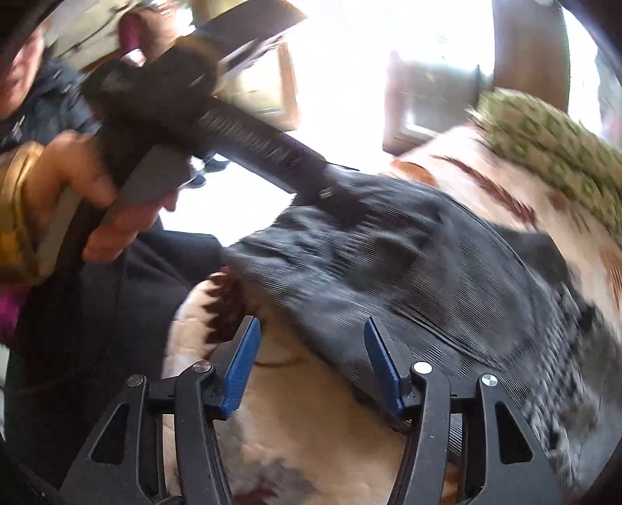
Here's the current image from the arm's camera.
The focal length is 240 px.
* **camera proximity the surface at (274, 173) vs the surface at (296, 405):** surface at (274, 173)
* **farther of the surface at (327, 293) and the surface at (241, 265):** surface at (241, 265)
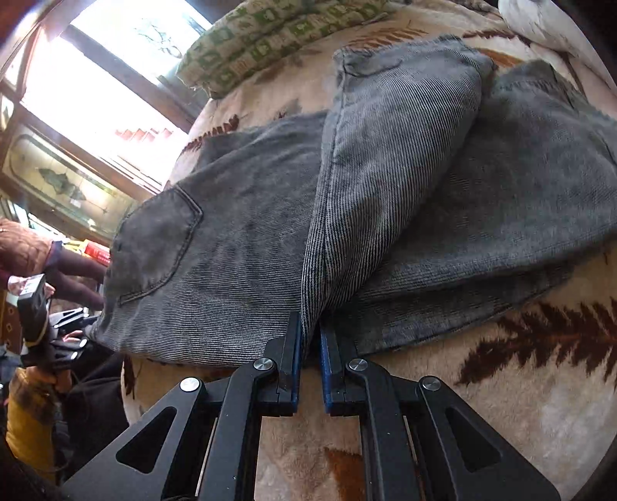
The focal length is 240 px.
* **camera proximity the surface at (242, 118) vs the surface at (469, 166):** surface at (469, 166)
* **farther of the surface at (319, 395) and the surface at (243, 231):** surface at (243, 231)
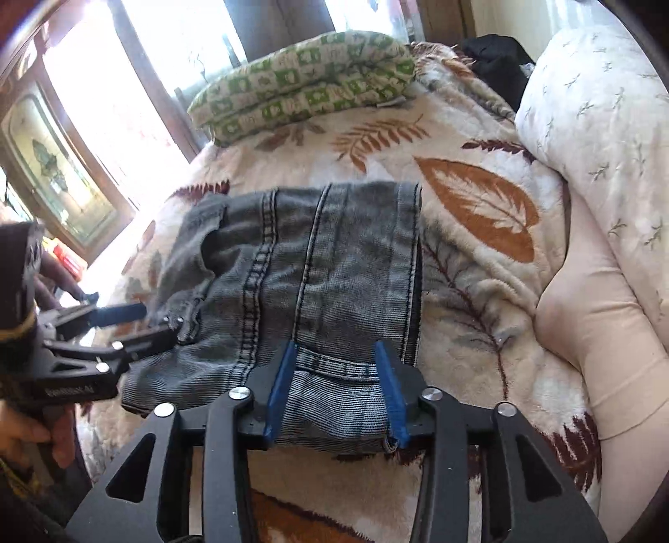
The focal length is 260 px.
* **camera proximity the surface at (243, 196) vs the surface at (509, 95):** surface at (243, 196)
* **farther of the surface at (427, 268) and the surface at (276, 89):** surface at (276, 89)
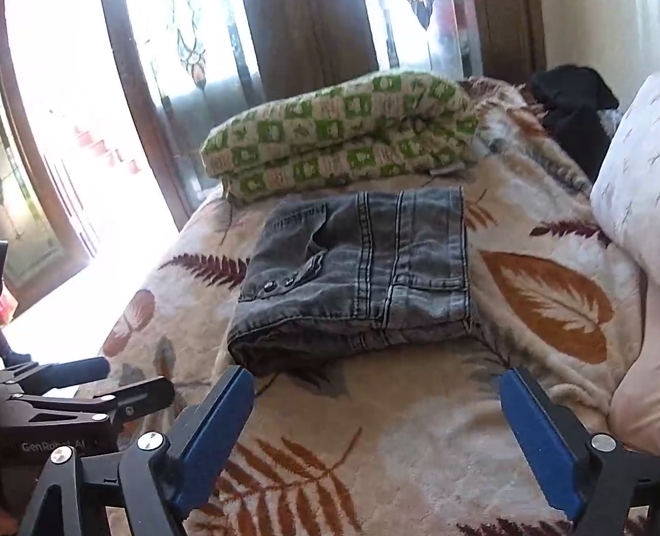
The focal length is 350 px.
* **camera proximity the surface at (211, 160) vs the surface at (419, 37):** surface at (211, 160)
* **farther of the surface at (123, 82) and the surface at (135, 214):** surface at (135, 214)
